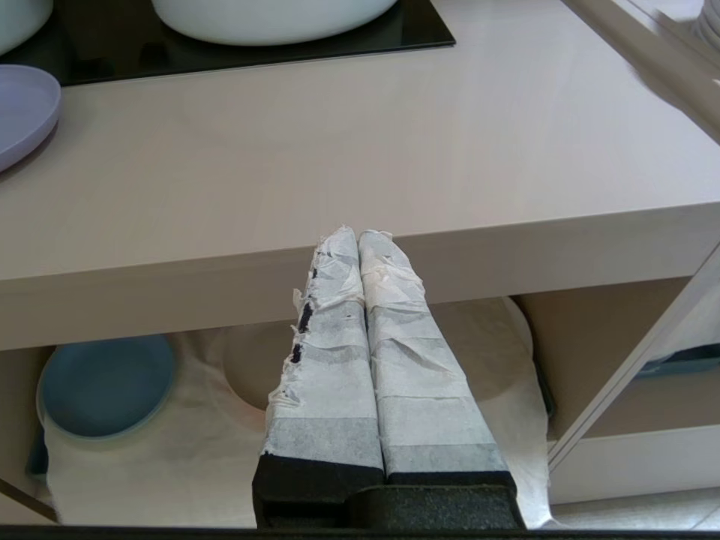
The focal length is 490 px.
Query: From the camera, how far is the desk @ column 316, row 150?
Result: Close to 0.410 m.
Query: what is distance of the spot at column 24, row 207 to the camera
Result: Around 0.361 m.
Query: Say the depth of the spot at column 688, row 376.
Result: It's 0.818 m away.
Query: Say which is more distant from the camera: the spot at column 250, row 67 or the spot at column 577, row 290.
Result: the spot at column 577, row 290
Query: I want to know how far the spot at column 32, row 149 is from the camera.
Result: Roughly 0.401 m.
